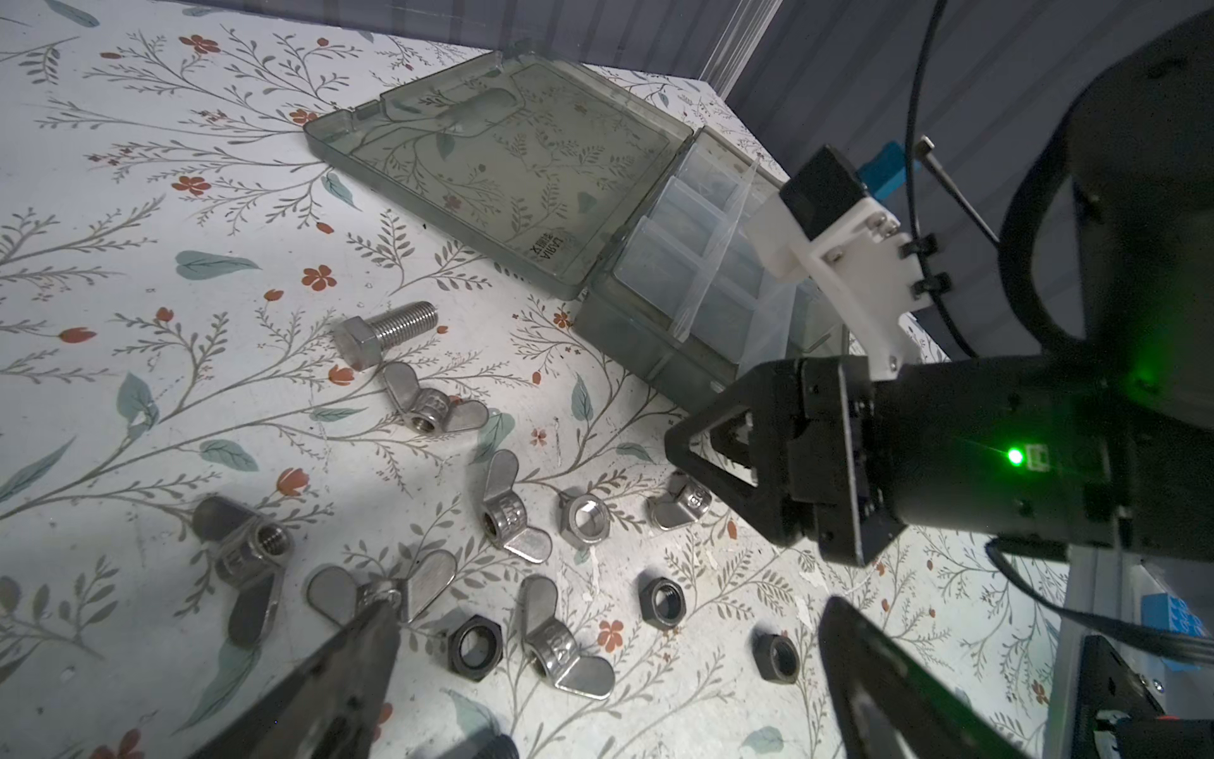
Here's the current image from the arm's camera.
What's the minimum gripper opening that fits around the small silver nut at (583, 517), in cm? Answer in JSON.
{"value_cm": 2.6}
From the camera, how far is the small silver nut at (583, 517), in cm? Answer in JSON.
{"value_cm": 22.6}
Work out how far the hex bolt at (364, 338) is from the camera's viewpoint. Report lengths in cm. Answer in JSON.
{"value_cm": 20.7}
